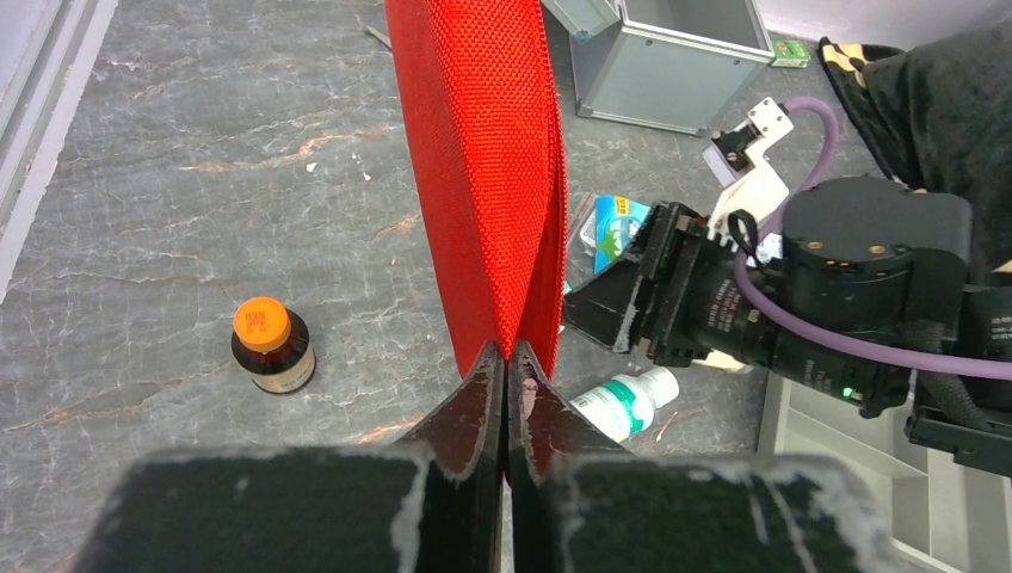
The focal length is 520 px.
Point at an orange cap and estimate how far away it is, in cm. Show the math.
Position in the image: (261, 322)
Edges: (262, 297), (262, 351)
Span in pixels = 351 - 297 = 54 px
Physical span ≈ 3.1 cm
Distance = focal length · physical span / span in pixels = 520 · 3.1 / 54 = 29.9 cm
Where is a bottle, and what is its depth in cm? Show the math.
Position in the image: (619, 405)
Edges: (615, 376), (644, 428)
Span in pixels = √((644 - 615)² + (428 - 376)²) = 60 px
Physical span ≈ 4.4 cm
Distance = focal length · physical span / span in pixels = 520 · 4.4 / 60 = 38.1 cm
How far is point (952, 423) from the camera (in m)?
0.229
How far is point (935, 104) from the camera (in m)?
0.614
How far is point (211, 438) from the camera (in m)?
0.346
